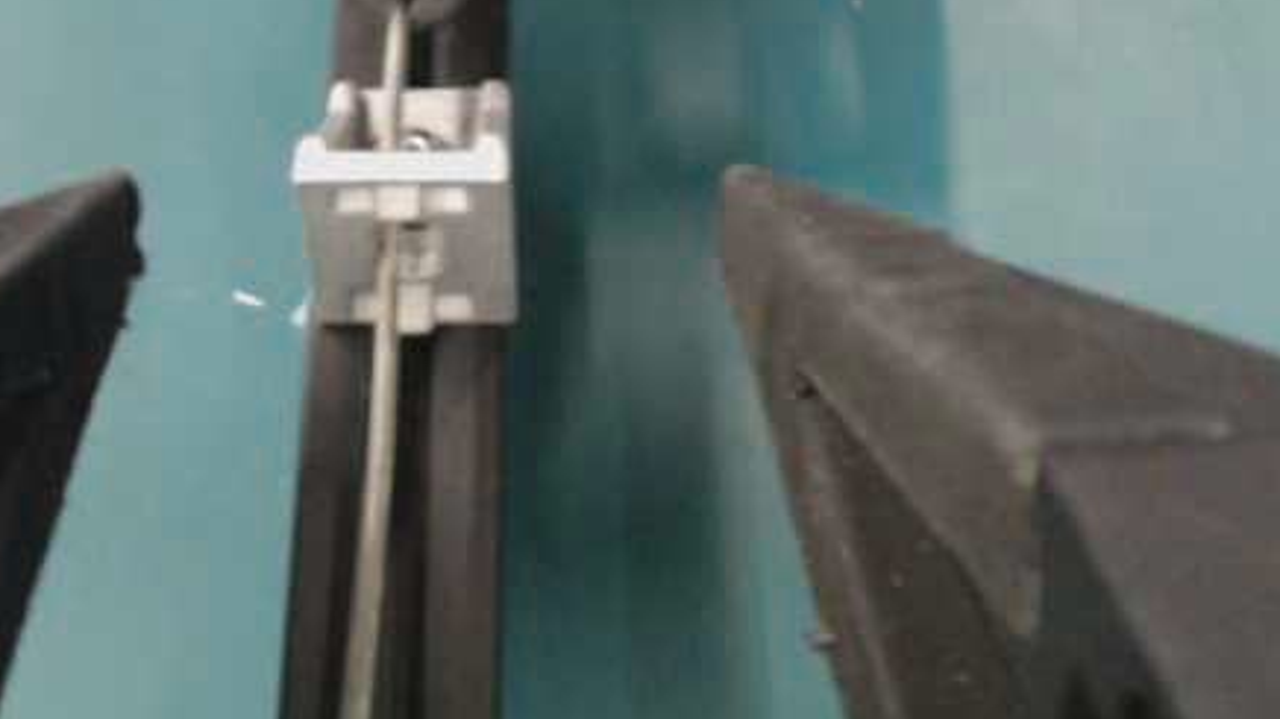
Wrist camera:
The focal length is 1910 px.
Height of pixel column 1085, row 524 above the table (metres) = 0.144
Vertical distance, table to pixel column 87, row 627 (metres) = 0.000
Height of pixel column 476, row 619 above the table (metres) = 0.036
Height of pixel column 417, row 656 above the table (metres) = 0.034
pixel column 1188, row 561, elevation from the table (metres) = 0.145
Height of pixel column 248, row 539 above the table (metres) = 0.000
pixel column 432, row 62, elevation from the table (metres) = 0.036
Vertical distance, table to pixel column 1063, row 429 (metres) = 0.140
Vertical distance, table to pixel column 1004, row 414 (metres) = 0.138
